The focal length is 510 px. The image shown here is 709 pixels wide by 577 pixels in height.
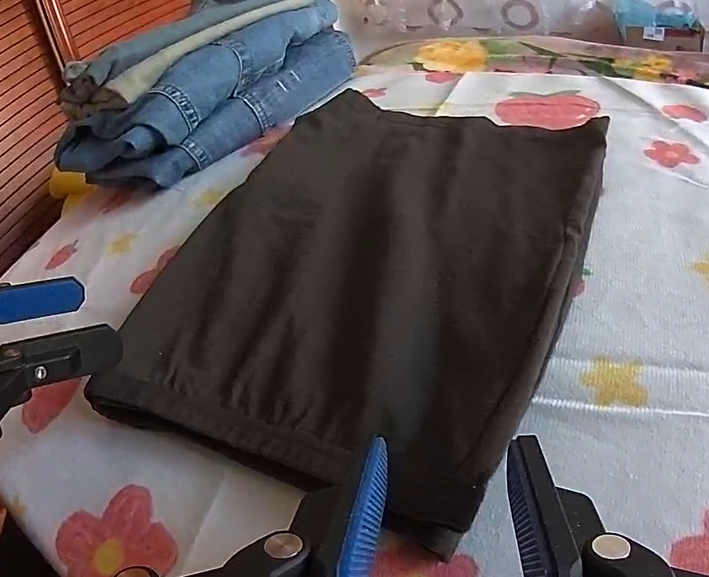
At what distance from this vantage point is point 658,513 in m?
0.133

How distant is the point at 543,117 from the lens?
35.9cm

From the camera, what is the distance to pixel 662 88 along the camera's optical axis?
37.0 centimetres

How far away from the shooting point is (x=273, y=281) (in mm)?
262

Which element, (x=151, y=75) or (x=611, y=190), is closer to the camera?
(x=611, y=190)

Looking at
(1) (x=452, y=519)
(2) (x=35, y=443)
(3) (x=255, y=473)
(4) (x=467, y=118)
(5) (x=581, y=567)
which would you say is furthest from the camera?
(4) (x=467, y=118)

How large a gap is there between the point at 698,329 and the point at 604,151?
149mm

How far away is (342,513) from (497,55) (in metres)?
1.452

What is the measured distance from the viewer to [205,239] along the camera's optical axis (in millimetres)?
299

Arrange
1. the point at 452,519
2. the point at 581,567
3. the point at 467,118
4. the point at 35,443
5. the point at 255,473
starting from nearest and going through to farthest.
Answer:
the point at 581,567, the point at 452,519, the point at 255,473, the point at 35,443, the point at 467,118

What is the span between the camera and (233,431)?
0.197 meters

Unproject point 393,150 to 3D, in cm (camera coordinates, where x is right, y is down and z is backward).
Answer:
(2.5, -9.4, -34.6)

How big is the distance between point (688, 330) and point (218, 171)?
0.357 m

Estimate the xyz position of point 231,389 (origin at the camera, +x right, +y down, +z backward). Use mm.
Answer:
(-53, 42, -215)

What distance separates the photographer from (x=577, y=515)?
0.081 m

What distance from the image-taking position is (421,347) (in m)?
0.210

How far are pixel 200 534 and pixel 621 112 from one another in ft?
1.257

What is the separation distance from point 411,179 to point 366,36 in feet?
7.743

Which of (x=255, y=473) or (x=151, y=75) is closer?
(x=255, y=473)

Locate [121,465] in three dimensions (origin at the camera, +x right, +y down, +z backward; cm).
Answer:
(-10.8, 7.6, -20.8)

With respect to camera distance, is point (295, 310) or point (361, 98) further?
point (361, 98)

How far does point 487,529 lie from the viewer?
151 mm

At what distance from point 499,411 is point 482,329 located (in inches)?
1.77
